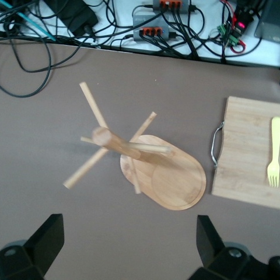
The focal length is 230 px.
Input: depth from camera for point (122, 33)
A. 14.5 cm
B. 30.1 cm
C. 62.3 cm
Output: C. 62.3 cm
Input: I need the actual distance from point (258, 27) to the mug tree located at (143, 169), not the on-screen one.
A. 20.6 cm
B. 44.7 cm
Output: B. 44.7 cm
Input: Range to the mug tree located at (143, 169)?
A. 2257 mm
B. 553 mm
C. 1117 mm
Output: B. 553 mm
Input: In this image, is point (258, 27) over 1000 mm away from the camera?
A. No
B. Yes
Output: A. No
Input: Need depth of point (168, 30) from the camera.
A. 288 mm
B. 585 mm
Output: B. 585 mm
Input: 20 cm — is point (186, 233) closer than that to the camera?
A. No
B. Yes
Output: A. No
